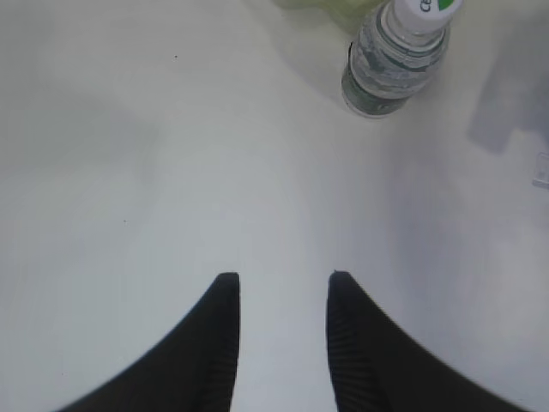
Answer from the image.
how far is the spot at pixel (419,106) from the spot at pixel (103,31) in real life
approx. 30.7 cm
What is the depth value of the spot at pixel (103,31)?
approx. 40.9 cm
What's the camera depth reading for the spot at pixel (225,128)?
approx. 39.7 cm
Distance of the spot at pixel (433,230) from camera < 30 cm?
no
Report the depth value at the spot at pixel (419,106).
approx. 38.3 cm
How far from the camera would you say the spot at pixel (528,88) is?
approx. 37.6 cm
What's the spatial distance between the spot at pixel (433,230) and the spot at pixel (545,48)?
approx. 18.8 cm
